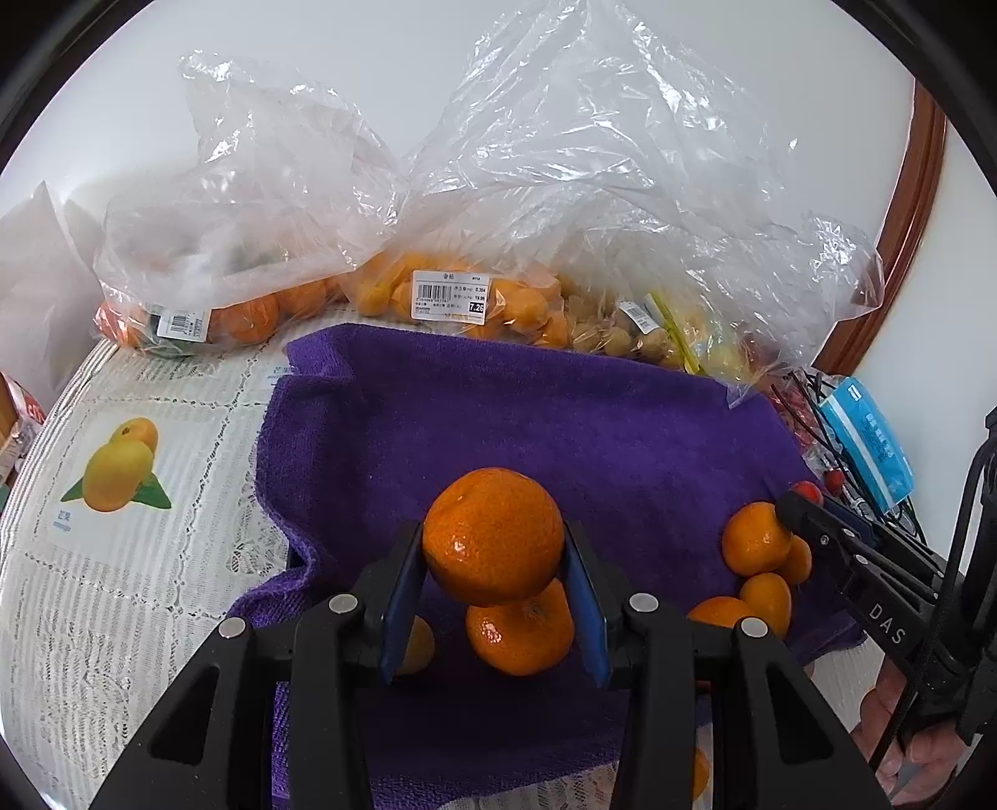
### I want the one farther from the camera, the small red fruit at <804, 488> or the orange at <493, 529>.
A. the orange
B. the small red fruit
B. the small red fruit

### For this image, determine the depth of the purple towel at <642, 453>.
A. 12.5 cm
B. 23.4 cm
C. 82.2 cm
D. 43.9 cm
B. 23.4 cm

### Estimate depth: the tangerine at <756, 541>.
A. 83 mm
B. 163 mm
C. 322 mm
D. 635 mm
B. 163 mm

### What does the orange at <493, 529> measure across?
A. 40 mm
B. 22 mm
A. 40 mm

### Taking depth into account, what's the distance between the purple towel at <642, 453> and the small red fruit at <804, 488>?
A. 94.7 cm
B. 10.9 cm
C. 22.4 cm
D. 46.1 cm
B. 10.9 cm

